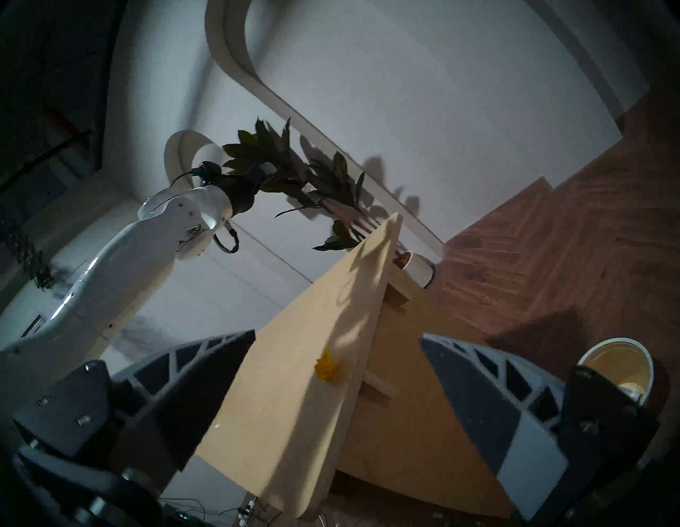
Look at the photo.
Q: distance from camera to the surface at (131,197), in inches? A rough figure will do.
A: 95
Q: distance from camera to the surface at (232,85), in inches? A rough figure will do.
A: 57
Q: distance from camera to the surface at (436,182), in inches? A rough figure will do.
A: 65
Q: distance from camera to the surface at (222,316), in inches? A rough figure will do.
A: 95
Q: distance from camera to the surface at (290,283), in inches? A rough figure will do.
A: 100
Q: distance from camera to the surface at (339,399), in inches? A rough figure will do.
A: 12
